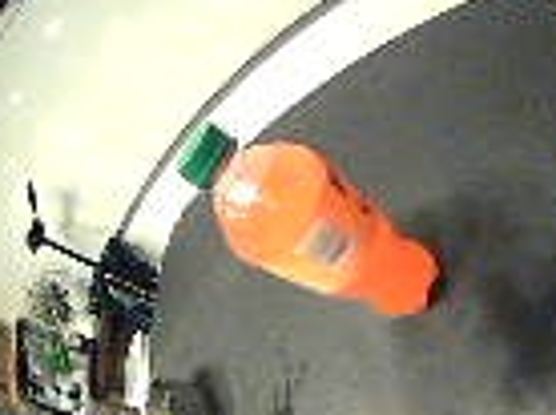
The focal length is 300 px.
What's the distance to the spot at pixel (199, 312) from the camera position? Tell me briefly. About 64.5 centimeters from the camera.
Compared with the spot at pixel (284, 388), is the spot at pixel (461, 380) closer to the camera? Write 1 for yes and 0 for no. 1
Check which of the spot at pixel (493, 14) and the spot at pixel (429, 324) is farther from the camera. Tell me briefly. Probably the spot at pixel (493, 14).
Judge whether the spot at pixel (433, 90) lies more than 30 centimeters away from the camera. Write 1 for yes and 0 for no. 1
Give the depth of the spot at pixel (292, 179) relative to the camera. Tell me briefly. Estimated at 16.6 centimeters.
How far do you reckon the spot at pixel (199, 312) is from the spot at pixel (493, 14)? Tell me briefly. approx 80.5 centimeters
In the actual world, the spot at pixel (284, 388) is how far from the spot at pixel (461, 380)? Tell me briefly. 23.1 centimeters or so.
